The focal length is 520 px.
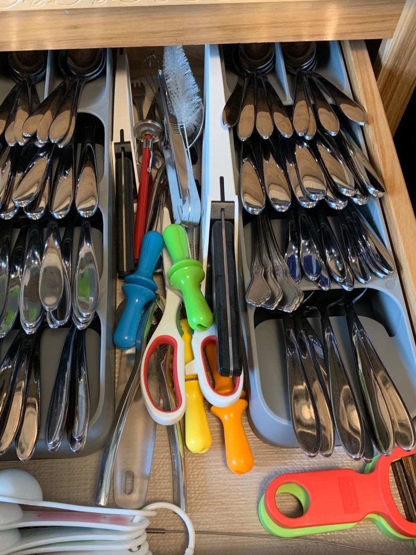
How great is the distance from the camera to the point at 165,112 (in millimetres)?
671

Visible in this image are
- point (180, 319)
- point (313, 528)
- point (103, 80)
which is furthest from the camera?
point (103, 80)

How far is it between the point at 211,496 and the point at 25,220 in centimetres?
34

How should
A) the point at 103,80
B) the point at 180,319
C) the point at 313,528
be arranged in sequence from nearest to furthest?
the point at 313,528, the point at 180,319, the point at 103,80

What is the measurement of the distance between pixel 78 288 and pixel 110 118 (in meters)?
0.23

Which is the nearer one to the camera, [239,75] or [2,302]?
[2,302]

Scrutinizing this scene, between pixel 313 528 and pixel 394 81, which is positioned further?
pixel 394 81

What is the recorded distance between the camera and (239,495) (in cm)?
48

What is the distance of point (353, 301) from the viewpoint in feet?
1.82

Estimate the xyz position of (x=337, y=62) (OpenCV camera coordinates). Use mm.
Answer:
(150, -249, 632)

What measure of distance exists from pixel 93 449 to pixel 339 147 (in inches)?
15.8

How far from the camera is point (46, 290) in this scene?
0.47 m

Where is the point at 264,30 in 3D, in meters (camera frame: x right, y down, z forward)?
(0.06, -0.25, 0.55)

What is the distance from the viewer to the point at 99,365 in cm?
48

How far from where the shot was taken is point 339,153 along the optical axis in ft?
1.84

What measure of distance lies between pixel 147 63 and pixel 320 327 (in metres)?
0.47

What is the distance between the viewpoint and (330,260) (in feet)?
1.69

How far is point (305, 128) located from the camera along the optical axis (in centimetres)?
57

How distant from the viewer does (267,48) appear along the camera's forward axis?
25.5 inches

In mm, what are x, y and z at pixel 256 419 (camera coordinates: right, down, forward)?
(45, 132, 478)

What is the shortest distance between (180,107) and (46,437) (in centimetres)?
44

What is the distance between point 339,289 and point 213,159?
191mm

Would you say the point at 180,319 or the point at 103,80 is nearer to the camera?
the point at 180,319
